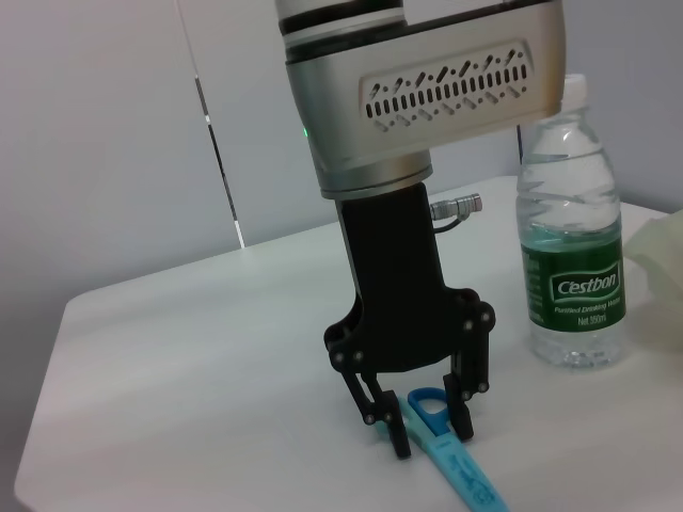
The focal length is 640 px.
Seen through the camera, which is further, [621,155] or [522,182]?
[621,155]

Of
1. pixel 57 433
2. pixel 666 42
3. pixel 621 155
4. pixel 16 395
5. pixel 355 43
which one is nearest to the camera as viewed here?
pixel 355 43

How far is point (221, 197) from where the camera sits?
81.3 cm

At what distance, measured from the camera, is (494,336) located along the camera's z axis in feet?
1.557

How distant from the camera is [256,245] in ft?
2.685

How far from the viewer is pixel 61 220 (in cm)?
76.9

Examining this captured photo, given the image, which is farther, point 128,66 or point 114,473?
point 128,66

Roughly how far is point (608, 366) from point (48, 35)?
2.151ft

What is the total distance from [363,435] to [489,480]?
0.085m

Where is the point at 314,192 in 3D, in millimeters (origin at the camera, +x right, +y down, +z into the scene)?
(-45, -85, 841)

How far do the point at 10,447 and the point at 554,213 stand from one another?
2.496ft

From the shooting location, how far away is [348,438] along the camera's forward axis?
0.392m

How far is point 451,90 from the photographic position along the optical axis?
26.3cm

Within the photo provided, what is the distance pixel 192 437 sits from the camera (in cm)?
42.8

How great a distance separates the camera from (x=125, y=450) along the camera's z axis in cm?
43.0

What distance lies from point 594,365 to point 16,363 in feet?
2.264

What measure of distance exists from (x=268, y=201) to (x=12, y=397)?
15.80 inches

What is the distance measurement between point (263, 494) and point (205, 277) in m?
0.411

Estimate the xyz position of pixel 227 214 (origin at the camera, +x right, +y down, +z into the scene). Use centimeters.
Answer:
(-15.3, -5.4, 82.1)

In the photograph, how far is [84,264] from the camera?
2.595 feet

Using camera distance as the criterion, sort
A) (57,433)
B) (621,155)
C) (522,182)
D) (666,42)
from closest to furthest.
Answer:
1. (522,182)
2. (57,433)
3. (666,42)
4. (621,155)

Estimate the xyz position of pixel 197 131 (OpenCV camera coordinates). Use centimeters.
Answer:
(-18.2, -15.2, 78.3)

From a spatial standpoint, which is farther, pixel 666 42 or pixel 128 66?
pixel 128 66
